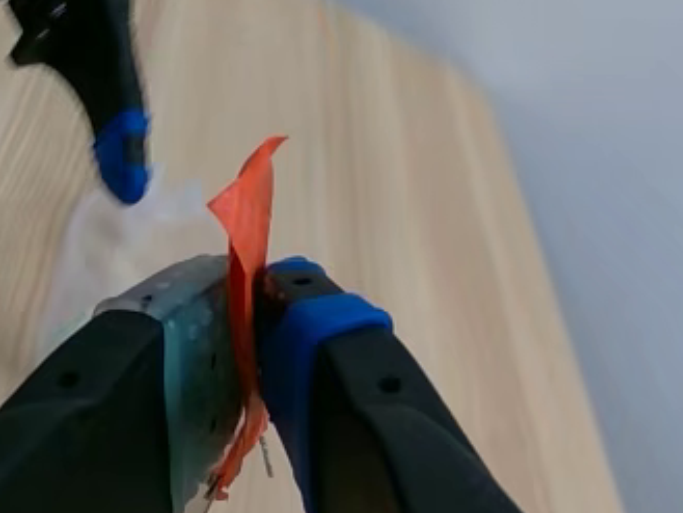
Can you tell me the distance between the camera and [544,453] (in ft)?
1.92

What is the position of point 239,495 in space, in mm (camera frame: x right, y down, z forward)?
(-53, 125, 421)

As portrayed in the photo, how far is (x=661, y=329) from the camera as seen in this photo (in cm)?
97.0

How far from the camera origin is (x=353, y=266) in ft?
1.98

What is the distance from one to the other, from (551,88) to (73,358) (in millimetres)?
895

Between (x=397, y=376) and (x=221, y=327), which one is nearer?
(x=397, y=376)

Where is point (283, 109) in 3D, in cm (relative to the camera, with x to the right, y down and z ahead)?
(-4.9, -12.4, 69.1)

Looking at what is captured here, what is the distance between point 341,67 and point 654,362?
529 millimetres

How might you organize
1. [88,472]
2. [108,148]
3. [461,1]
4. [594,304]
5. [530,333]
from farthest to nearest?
[594,304], [461,1], [530,333], [108,148], [88,472]

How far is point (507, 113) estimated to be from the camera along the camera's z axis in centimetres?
95.7

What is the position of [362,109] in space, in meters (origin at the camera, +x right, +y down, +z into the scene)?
(0.019, -0.138, 0.767)

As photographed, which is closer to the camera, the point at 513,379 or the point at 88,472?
the point at 88,472

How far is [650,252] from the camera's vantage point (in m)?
0.94

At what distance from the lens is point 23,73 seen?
54.2 centimetres

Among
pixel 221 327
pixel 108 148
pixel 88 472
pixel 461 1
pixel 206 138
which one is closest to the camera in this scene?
pixel 88 472

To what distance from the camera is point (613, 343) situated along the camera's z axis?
1.01m

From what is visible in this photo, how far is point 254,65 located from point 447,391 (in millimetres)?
333

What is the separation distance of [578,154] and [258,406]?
2.857 feet

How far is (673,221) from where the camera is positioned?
3.006 feet

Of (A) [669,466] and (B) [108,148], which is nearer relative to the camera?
(B) [108,148]

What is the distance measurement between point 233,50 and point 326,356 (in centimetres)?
64.4

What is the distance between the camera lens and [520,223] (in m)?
0.79

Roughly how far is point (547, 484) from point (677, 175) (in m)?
0.47
